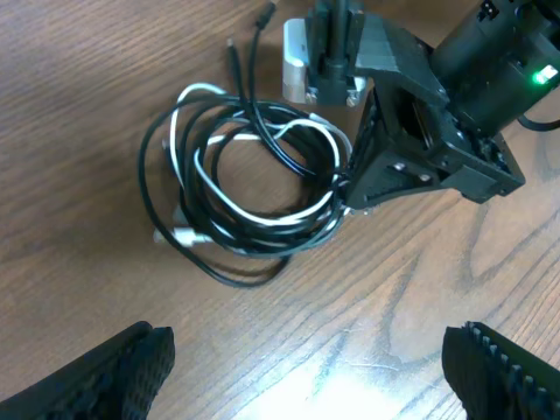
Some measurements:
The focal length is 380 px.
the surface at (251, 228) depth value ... 0.28 m
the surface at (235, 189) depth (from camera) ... 0.30 m
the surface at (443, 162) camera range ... 0.18 m
